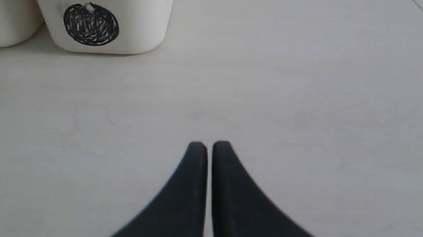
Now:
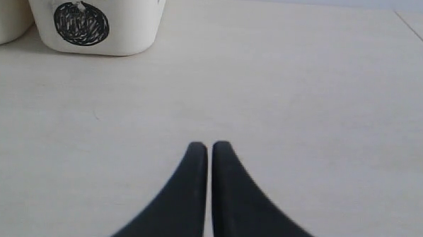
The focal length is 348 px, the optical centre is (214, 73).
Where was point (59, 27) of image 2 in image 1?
[69, 28]
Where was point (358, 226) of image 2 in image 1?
[372, 231]
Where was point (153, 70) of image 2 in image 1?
[164, 69]
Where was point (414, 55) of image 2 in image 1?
out of view
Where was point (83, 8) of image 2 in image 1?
[92, 9]
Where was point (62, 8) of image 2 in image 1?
[71, 9]
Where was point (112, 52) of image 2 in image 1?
[123, 51]
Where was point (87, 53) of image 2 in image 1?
[98, 52]
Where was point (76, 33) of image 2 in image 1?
[86, 34]
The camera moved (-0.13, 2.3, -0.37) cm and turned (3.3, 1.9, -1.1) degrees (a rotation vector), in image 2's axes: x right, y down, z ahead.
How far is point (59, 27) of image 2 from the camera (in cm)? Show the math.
Same point in image 1: (69, 28)
Lens distortion: small
Corrected for the turn = (69, 28) rotated by (-3.3, -1.9, 1.1) degrees = (57, 45)
Parallax in y = 45 - 27 = 18 px
Pixels from centre = 45 - 73 = -28 px
Depth = (focal length · move down - pixels from centre · move ahead) / parallax = (348 · 2.3 - (-28) · (-0.37)) / 18 = (800.4 - 10.36) / 18 = 790.04 / 18 = 43.9 cm
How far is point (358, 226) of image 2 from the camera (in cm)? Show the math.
Same point in image 1: (372, 231)
Lens distortion: small
Corrected for the turn = (372, 231) rotated by (-3.3, -1.9, 1.1) degrees = (359, 256)
Parallax in y = 256 - 226 = 30 px
Pixels from centre = 256 - 73 = 183 px
Depth = (focal length · move down - pixels from centre · move ahead) / parallax = (348 · 2.3 - 183 · (-0.37)) / 30 = (800.4 - (-67.71)) / 30 = 868.11 / 30 = 28.9 cm
